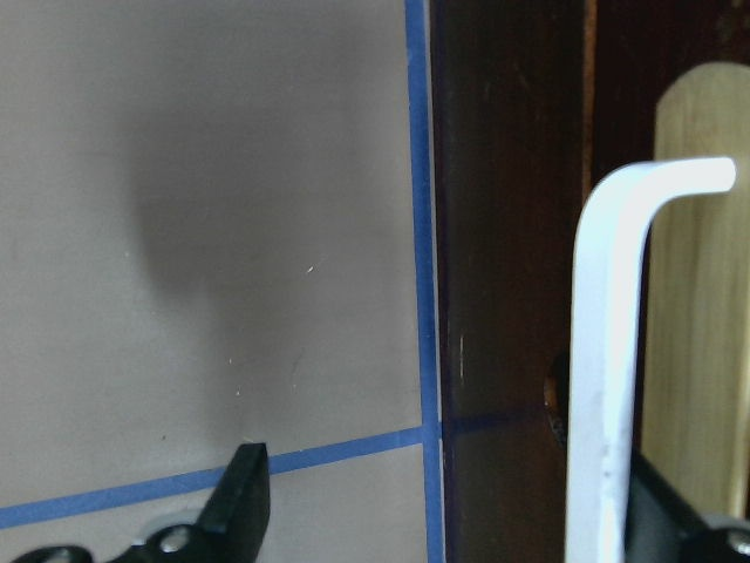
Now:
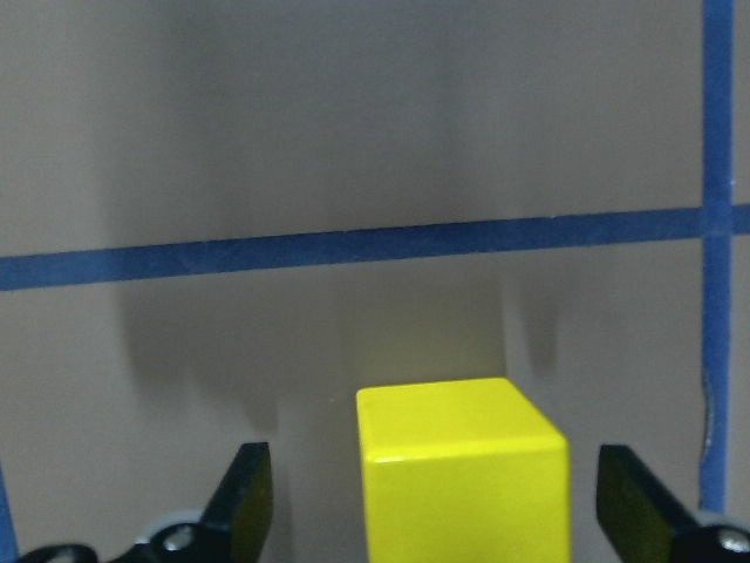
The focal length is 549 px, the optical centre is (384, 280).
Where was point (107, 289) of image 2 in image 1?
out of view
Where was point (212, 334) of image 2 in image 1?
out of view
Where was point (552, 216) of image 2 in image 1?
out of view
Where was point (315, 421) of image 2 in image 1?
out of view
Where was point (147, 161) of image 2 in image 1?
out of view
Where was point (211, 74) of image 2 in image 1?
out of view
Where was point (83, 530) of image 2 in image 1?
out of view
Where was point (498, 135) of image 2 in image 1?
out of view
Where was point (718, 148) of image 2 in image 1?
out of view
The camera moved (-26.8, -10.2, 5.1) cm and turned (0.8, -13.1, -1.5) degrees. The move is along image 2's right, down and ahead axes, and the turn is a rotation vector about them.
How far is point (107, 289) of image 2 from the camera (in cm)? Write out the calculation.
Match in image 1: out of view, so can't triangulate
Estimated depth: about 17.2 cm
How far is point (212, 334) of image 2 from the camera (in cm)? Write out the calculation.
Match in image 1: out of view, so can't triangulate
Estimated depth: about 17.7 cm
